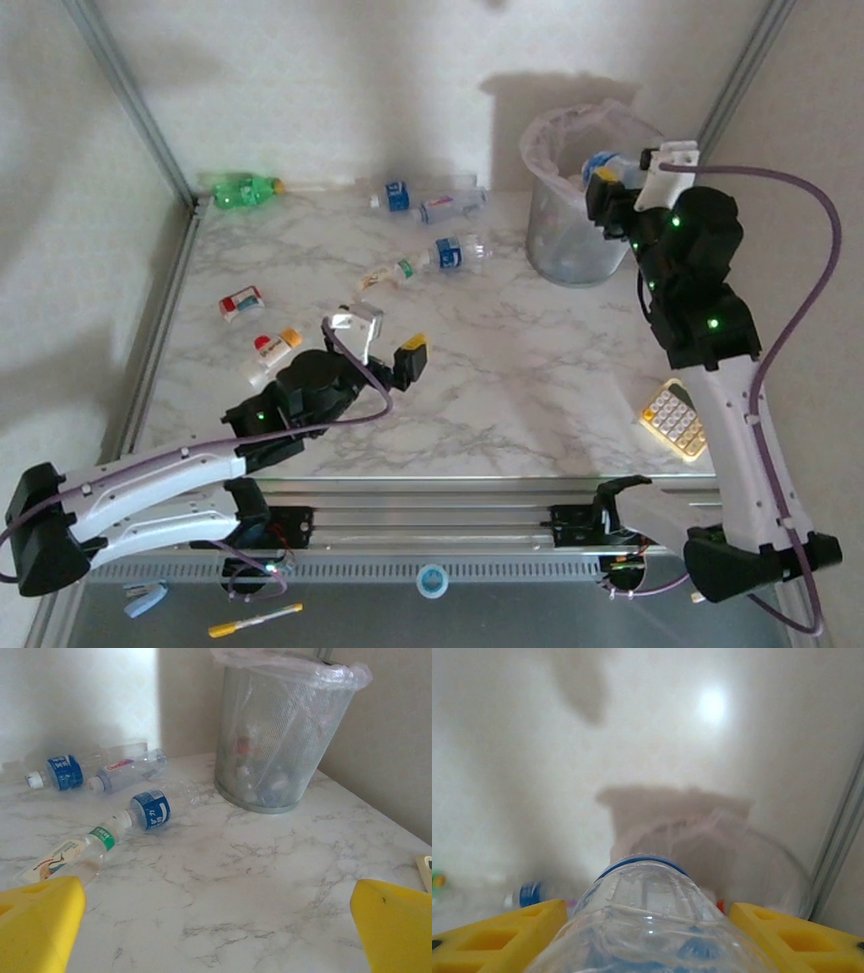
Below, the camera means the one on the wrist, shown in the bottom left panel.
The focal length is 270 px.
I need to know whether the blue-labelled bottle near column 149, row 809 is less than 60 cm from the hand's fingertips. Yes.
